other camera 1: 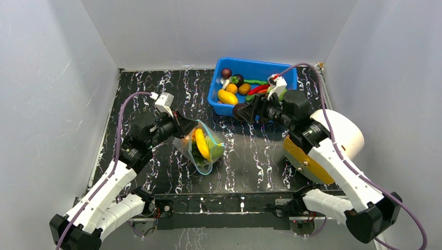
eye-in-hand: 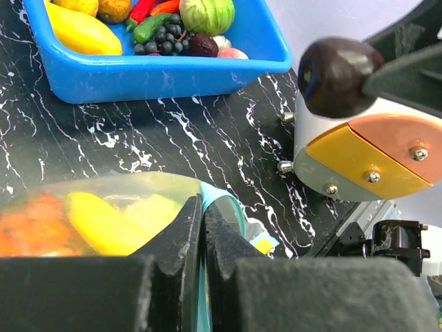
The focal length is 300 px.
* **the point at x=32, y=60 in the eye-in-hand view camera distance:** 38 centimetres
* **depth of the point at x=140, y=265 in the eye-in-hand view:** 4 centimetres
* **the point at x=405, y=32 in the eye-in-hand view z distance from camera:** 25 centimetres
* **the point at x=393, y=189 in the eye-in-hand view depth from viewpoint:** 53 centimetres
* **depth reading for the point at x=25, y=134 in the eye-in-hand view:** 35 centimetres
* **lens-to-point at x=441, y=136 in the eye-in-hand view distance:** 42 centimetres
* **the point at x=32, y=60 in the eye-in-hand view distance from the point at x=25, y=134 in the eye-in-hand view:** 11 centimetres
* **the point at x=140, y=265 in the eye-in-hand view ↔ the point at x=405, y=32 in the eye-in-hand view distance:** 30 centimetres
